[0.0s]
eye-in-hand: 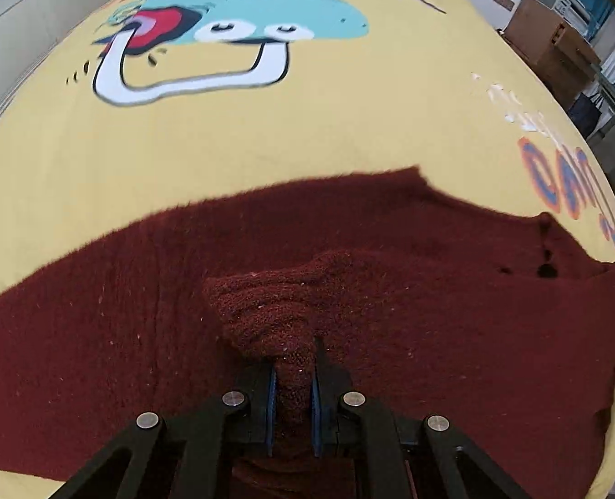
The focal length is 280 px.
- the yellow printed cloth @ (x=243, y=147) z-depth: 18 cm
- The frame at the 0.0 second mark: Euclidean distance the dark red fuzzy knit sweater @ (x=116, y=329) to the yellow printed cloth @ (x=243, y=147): 14 cm
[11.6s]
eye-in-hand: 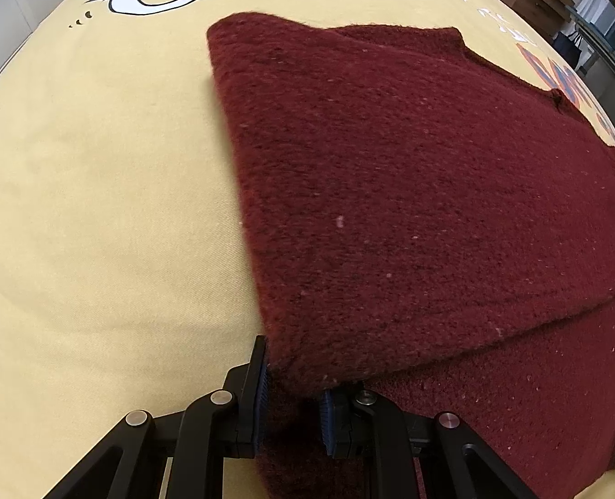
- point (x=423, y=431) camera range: 6 cm
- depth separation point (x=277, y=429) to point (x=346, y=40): 4 cm
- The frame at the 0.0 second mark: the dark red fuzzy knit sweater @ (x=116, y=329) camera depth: 11 cm
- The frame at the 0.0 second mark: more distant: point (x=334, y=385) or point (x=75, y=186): Point (x=75, y=186)
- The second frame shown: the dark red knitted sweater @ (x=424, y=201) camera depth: 11 cm
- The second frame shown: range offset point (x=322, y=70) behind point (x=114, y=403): 3 cm
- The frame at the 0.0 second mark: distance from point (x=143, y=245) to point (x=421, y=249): 15 cm
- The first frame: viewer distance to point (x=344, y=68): 24 cm
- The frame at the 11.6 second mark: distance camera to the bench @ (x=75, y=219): 10 cm
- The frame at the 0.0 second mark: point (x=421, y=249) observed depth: 15 cm
